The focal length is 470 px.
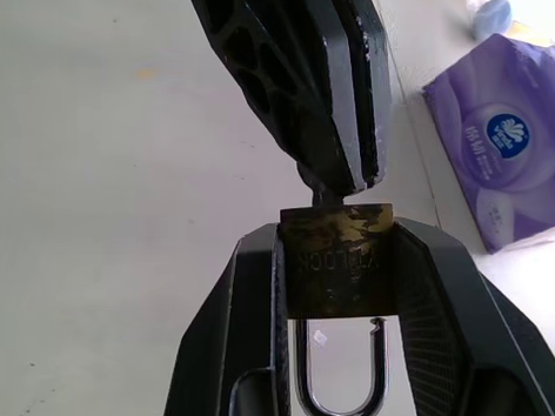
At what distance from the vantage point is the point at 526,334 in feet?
0.206

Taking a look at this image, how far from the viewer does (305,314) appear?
94 millimetres

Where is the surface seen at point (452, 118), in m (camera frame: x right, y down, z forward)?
(0.116, -0.060, 0.309)

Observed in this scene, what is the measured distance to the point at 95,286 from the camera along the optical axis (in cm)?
16.0

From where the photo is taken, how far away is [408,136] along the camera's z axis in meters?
0.297

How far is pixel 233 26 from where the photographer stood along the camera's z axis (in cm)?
9.5

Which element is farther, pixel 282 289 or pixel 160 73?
pixel 160 73

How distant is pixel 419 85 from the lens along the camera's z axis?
32.6cm

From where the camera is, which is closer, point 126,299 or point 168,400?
point 168,400

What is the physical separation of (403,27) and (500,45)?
83mm

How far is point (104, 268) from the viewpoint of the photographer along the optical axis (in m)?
0.164

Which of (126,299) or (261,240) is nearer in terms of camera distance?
(261,240)

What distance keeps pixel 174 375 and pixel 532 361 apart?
4.7cm

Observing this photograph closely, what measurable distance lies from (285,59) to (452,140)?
0.816 feet

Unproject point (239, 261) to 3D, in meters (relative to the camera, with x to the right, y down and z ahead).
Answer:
(-0.007, 0.009, 0.080)

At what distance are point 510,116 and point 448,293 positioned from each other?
0.249m

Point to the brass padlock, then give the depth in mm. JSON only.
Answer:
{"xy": [336, 261], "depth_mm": 93}

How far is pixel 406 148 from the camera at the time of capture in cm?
29.2
